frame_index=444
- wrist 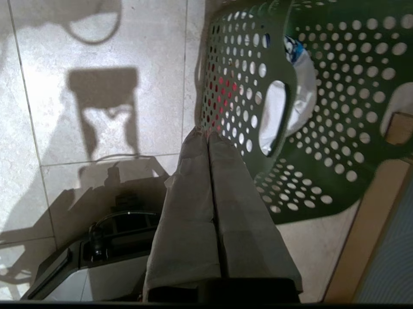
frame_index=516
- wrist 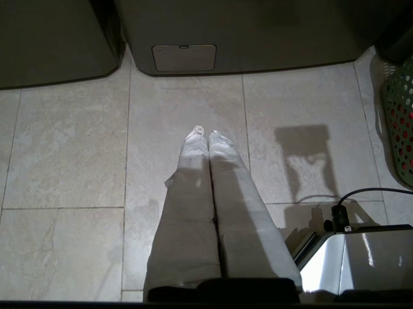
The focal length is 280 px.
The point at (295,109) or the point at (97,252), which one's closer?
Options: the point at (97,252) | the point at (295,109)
the point at (97,252)
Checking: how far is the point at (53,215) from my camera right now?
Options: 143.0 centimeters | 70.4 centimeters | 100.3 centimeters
70.4 centimeters
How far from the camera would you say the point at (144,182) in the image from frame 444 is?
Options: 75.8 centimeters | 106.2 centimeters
75.8 centimeters
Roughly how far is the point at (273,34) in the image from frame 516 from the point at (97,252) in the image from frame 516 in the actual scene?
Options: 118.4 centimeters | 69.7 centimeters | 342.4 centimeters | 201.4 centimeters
69.7 centimeters
